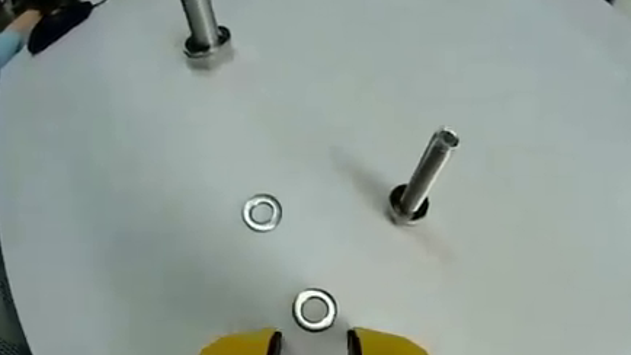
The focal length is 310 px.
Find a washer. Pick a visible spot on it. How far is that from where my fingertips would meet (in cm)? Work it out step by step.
Where the fingertips would meet: pixel (329, 320), depth: about 12.8 cm
Washer: pixel (314, 310), depth: about 12.8 cm
Forward = object depth - fingertip depth = 12.8 - 12.8 = 0.0 cm
Right of the fingertips: about -0.7 cm
Down from the fingertips: about -0.5 cm
Total distance = sqrt(forward^2 + right^2 + down^2) = sqrt(0.0^2 + (-0.7)^2 + (-0.5)^2) = 0.9 cm
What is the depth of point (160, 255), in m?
0.14
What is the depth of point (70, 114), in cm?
19.7
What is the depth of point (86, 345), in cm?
11.8
